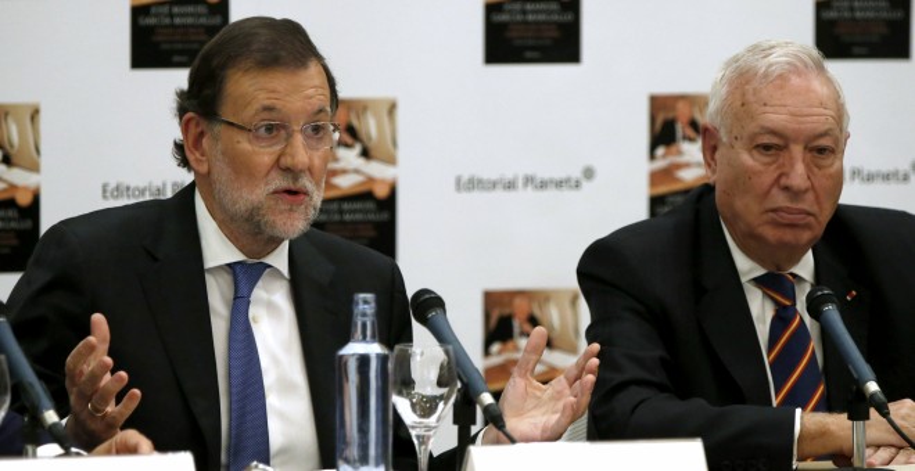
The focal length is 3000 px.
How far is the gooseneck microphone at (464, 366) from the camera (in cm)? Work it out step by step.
Edges: (429, 288), (510, 443)
Real span across the line of sight ~ 34.0 cm
Span in pixels = sqrt((510 - 429)**2 + (443 - 288)**2) = 175 px
Depth = focal length * real span / span in pixels = 3000 * 34.0 / 175 = 582.9 cm
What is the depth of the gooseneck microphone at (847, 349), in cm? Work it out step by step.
Edges: (816, 286), (881, 414)
Real span across the line of sight ~ 29.8 cm
Span in pixels = sqrt((881 - 816)**2 + (414 - 286)**2) = 144 px
Depth = focal length * real span / span in pixels = 3000 * 29.8 / 144 = 620.8 cm
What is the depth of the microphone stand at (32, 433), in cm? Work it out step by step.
Edges: (32, 418), (32, 457)
Real span across the line of sight ~ 7.0 cm
Span in pixels = 457 - 418 = 39 px
Depth = focal length * real span / span in pixels = 3000 * 7.0 / 39 = 538.5 cm
